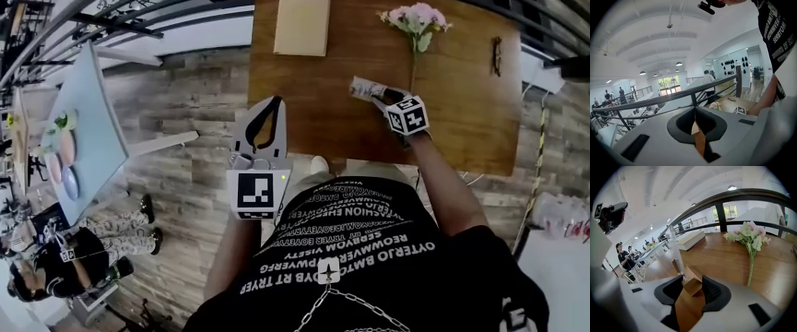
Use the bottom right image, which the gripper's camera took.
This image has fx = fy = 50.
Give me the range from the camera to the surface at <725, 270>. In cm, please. 11.2 cm.
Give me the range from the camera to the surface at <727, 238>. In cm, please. 21.1 cm.
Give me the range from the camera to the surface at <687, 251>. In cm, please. 28.1 cm.
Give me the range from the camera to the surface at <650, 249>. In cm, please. 118.7 cm.
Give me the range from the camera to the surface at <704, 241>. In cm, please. 30.6 cm.
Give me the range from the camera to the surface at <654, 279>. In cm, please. 18.5 cm.
